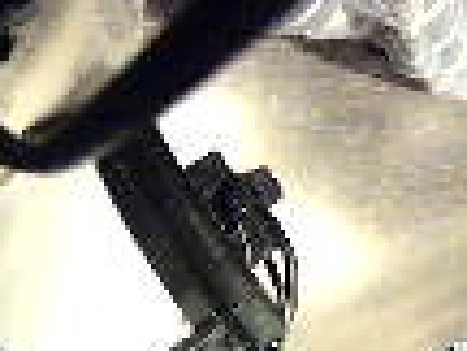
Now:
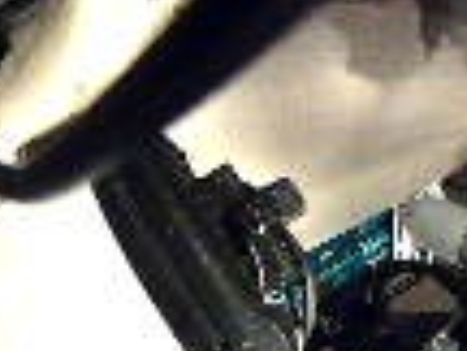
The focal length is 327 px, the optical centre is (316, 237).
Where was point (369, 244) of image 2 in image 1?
hidden
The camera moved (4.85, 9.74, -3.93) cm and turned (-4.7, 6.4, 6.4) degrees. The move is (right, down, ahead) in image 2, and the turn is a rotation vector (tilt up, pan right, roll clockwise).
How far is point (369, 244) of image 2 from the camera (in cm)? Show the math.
In image 1: hidden, so can't triangulate
Depth by eye ≈ 54.3 cm
